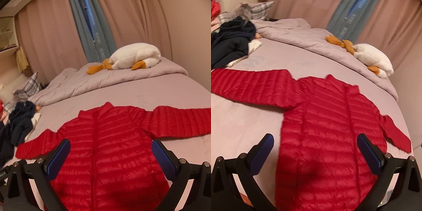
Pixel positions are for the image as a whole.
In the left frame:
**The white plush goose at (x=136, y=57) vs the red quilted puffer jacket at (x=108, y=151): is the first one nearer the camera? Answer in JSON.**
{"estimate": false}

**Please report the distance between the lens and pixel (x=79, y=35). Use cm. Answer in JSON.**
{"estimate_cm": 110.6}

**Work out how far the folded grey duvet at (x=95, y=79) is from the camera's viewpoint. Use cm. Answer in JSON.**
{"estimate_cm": 79.7}

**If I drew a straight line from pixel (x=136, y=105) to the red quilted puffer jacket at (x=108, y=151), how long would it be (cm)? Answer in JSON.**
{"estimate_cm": 28.1}

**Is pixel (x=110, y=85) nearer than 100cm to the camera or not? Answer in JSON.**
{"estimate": true}

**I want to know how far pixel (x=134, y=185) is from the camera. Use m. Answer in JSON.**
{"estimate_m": 0.185}

